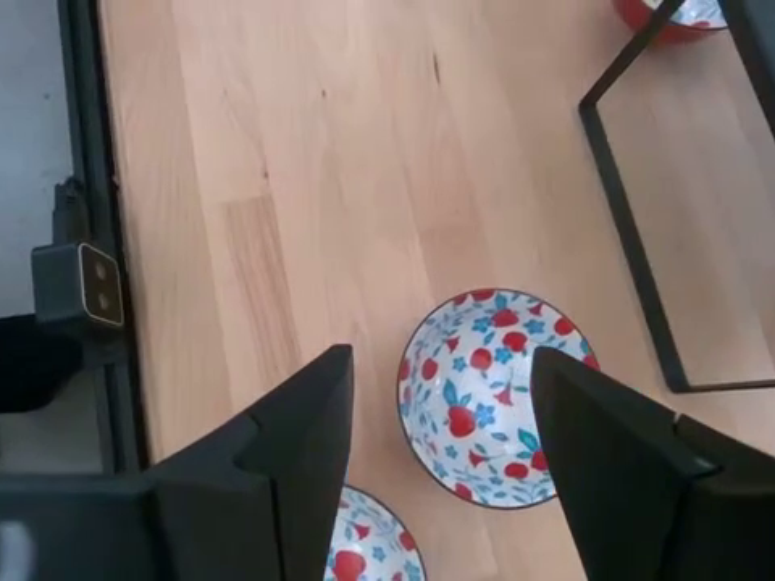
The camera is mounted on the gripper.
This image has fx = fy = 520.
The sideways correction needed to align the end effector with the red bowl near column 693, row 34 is 21.2 cm to the right.
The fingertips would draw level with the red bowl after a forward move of 33.7 cm.
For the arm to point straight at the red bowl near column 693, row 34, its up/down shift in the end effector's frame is 9.9 cm up.
